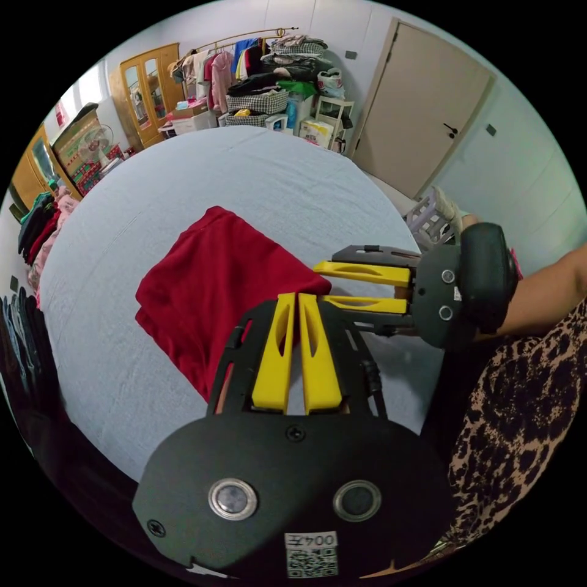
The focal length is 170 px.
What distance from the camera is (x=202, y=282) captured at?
0.218 m

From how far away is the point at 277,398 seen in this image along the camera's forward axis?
0.061 meters

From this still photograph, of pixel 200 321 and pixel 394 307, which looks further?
pixel 200 321

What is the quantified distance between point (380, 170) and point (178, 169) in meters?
2.131

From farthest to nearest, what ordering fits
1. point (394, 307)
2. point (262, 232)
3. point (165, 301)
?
point (262, 232)
point (165, 301)
point (394, 307)

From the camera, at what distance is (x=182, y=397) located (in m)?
0.180

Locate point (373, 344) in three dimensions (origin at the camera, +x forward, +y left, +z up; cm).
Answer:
(23.0, -11.3, -6.5)

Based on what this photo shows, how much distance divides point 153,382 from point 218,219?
0.863 feet

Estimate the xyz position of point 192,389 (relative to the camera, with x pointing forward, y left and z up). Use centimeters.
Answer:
(18.7, 13.7, -12.0)

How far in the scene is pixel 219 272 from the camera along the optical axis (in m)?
0.225

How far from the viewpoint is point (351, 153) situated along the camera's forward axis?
1502mm

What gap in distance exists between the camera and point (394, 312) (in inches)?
5.33

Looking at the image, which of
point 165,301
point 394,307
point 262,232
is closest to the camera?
point 394,307

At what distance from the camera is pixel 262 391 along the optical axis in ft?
0.210

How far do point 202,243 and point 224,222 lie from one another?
0.148 ft

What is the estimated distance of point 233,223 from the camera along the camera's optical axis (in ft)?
0.793

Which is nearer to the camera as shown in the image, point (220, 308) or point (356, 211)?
point (220, 308)

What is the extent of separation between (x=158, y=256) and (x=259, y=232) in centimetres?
18.4

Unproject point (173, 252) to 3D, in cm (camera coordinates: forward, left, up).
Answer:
(21.8, 18.3, 7.2)

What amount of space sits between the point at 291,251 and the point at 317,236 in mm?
54

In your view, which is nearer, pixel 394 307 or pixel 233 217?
pixel 394 307

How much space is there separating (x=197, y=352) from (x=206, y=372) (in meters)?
0.028

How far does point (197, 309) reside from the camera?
207 mm
